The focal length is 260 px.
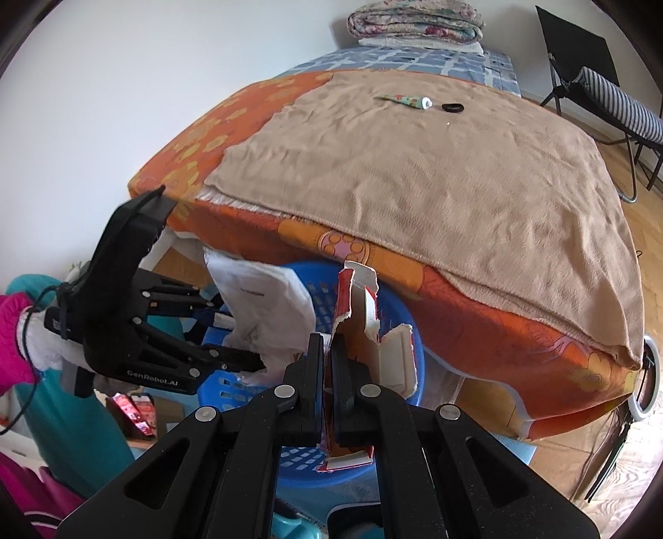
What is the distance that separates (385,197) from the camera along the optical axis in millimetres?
252

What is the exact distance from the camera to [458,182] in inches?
9.40

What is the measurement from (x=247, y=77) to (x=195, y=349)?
1.11 metres

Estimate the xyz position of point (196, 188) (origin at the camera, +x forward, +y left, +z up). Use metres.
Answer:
(0.383, 0.226, 0.151)

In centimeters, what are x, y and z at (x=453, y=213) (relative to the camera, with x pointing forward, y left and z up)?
(22.2, -12.5, 6.1)

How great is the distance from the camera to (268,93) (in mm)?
615

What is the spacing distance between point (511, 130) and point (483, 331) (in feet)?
1.09

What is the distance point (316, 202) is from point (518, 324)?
0.24 meters

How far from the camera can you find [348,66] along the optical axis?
2.329 ft

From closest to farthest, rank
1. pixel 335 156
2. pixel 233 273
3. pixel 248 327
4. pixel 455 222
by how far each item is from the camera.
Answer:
1. pixel 233 273
2. pixel 248 327
3. pixel 455 222
4. pixel 335 156

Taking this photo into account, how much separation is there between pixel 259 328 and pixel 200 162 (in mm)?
438

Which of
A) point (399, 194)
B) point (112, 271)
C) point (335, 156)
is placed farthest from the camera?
point (335, 156)

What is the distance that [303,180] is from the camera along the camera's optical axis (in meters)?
0.30

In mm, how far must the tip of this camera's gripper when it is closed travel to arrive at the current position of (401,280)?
110

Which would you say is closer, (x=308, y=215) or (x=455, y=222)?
(x=455, y=222)

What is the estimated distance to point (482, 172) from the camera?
240 millimetres

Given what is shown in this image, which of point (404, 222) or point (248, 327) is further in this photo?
point (404, 222)

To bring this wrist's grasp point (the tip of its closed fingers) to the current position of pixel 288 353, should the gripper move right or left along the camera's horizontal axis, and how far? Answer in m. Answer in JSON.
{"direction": "left", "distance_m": 0.029}

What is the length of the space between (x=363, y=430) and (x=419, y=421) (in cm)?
1.8

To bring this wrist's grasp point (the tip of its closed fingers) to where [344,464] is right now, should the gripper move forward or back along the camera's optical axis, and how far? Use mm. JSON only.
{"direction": "back", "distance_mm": 46}

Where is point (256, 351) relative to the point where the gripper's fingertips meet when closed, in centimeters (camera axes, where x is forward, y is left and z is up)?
(5.8, 5.6, -2.3)

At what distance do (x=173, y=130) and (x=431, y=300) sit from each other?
3.096 feet

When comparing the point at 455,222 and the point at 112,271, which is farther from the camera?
the point at 455,222

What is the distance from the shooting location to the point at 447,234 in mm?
215

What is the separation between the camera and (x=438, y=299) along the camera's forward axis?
7.85 inches

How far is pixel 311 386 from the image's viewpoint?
0.08 meters

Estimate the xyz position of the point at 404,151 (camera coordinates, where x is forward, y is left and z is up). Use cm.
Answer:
(28.3, -9.8, 15.6)
